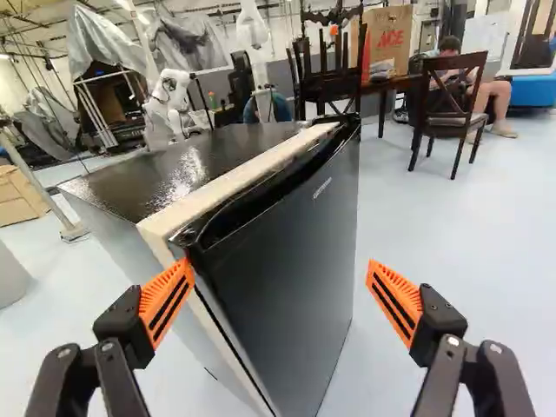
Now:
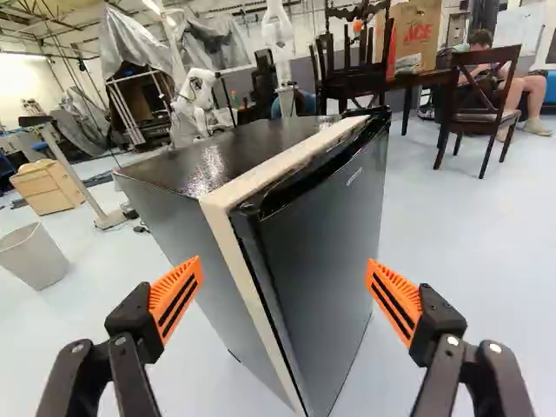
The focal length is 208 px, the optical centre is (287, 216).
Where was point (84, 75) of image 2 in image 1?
[51, 74]
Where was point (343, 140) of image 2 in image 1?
[310, 149]
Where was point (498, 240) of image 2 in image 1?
[469, 239]
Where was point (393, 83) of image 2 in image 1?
[368, 88]
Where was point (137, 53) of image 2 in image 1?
[108, 52]
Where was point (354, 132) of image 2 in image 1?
[319, 142]
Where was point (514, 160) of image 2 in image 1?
[484, 161]
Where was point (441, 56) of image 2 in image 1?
[414, 62]
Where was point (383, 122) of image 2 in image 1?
[353, 130]
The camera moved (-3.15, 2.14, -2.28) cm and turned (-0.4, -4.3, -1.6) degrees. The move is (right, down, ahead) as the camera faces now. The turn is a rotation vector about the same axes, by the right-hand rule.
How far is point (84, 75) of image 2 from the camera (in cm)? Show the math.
Match in image 1: (51, 74)
Lens distortion: too large to triangulate
Estimated depth ≈ 619.1 cm
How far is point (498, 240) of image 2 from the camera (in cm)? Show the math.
Match in image 1: (469, 239)
Lens distortion: small
Without the rotation = (469, 239) rotated by (0.4, 4.3, 1.6) degrees = (498, 245)
Disparity in y = 245 - 240 = 5 px, too small to triangulate
Estimated depth ≈ 110.9 cm
